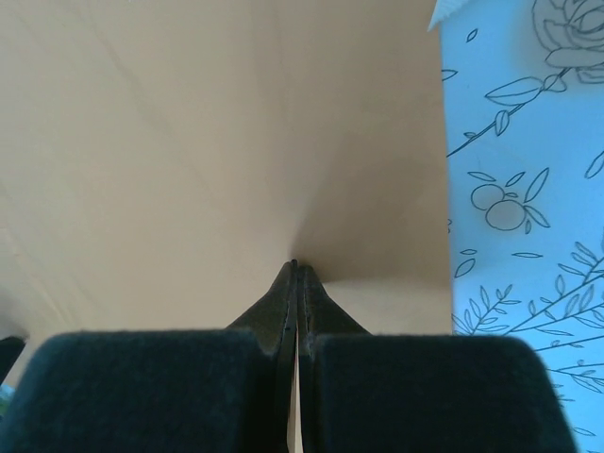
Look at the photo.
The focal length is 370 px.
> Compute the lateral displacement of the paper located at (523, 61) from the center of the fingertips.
For the paper located at (523, 61): 2.1 in to the right.
